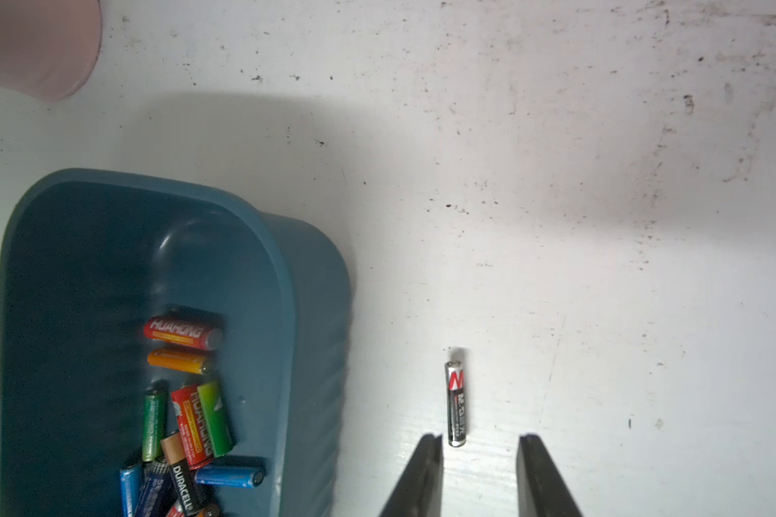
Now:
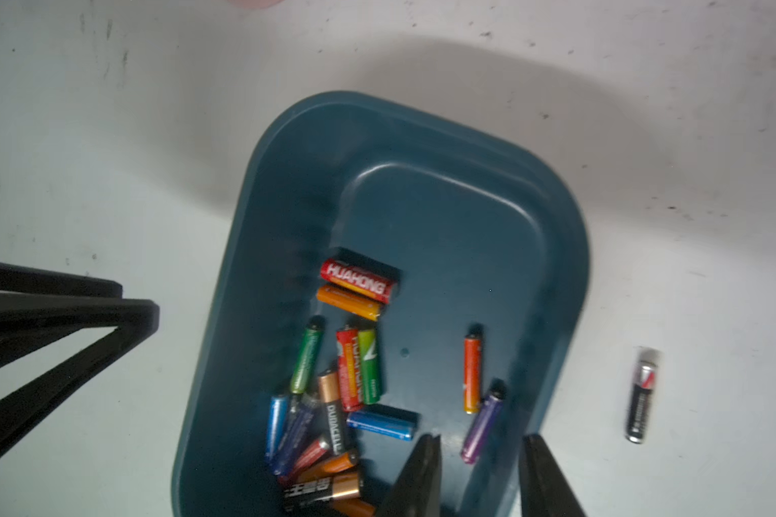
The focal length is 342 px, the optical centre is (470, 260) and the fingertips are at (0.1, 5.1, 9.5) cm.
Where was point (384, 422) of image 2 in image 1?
[228, 473]
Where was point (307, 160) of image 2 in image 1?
[83, 237]
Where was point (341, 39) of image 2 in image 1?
[135, 111]
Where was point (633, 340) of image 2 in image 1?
[441, 343]
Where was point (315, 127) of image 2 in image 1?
[65, 207]
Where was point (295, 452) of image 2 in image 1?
out of view
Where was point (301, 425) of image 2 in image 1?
[151, 492]
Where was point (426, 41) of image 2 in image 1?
[203, 96]
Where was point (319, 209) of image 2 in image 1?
[130, 278]
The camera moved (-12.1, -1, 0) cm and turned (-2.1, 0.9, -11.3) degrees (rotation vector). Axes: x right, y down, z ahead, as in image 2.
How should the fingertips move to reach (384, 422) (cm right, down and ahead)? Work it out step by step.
In image 1: (228, 473)
Lens distortion: small
Without the rotation = (228, 473) rotated by (2.1, -0.9, 11.3) degrees = (189, 407)
Disparity in x = 189 − 384 = -195 px
Pixels from centre = 189 − 470 = -281 px
Depth = (focal length × move right − pixels from centre × move ahead) ÷ disparity = (342 × (-12.1) − (-281) × 0) ÷ (-195) = (-4138.2 − 0) ÷ (-195) = -4138.2 ÷ (-195) = 21.2 cm
Right of the camera ≈ -5.3 cm
Down from the camera ≈ 9.4 cm
Offset = (right, down, depth) − fingertips = (-5.3, 9.4, 21.2) − (0.1, 5.1, 9.5) = (-5.4, 4.3, 11.7) cm
Is that point where the fingertips would close? no
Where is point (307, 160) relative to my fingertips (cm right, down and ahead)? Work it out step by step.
In image 1: (83, 237)
Lens distortion: small
Without the rotation = (83, 237) rotated by (2.1, -0.9, 11.3) degrees = (81, 146)
Disparity in x = 81 − 307 = -226 px
Pixels from centre = 81 − 470 = -389 px
Depth = (focal length × move right − pixels from centre × move ahead) ÷ disparity = (342 × (-12.1) − (-389) × 0) ÷ (-226) = (-4138.2 − 0) ÷ (-226) = -4138.2 ÷ (-226) = 18.3 cm
Right of the camera ≈ -8.7 cm
Down from the camera ≈ -5.0 cm
Offset = (right, down, depth) − fingertips = (-8.7, -5.0, 18.3) − (0.1, 5.1, 9.5) = (-8.8, -10.1, 8.8) cm
Is that point where the fingertips would close? no
